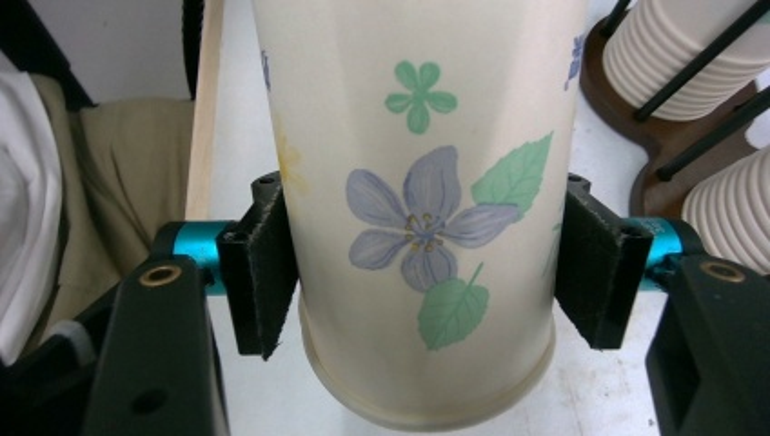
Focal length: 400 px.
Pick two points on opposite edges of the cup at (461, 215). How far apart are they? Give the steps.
True span ≈ 5.7 cm
Edges: (287, 215), (562, 215)
Apparent span = 562 - 287 = 275 px
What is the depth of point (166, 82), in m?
1.018
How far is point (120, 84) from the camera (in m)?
1.009
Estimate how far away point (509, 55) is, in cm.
6.0
